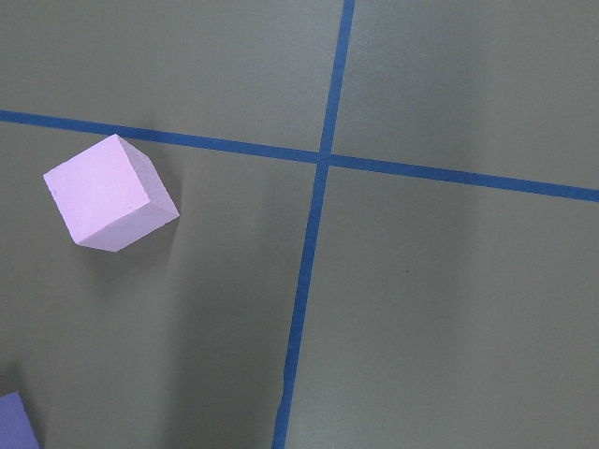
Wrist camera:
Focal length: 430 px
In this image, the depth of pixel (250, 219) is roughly 36 centimeters.
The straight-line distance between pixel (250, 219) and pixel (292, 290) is 7 centimeters.
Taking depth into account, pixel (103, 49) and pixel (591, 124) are 43 centimeters apart.
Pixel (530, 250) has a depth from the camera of 34 centimeters.
